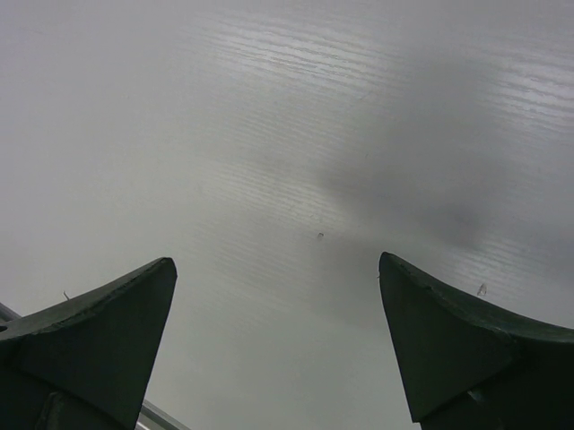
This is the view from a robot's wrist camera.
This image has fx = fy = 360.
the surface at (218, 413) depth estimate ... 305 mm
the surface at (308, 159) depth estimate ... 200 mm
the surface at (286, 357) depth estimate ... 252 mm
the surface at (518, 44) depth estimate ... 147 mm
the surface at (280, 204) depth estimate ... 217 mm
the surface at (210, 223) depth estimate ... 245 mm
